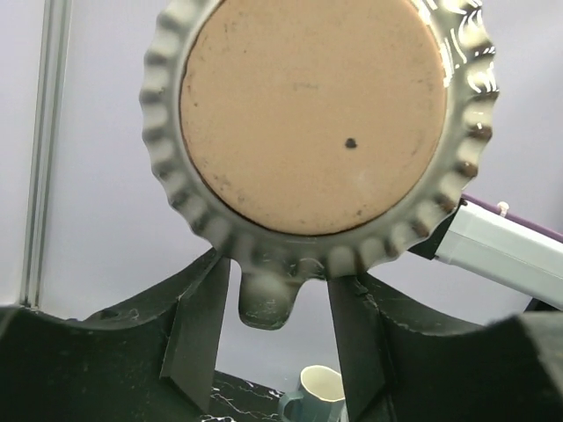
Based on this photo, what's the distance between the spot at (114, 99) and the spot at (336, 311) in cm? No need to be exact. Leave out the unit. 71
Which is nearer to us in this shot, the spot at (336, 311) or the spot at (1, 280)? spot at (336, 311)
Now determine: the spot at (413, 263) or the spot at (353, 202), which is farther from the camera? spot at (413, 263)
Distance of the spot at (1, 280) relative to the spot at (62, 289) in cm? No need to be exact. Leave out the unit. 11
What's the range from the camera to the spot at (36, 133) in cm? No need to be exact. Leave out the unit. 69
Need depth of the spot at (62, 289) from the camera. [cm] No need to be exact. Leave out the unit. 77
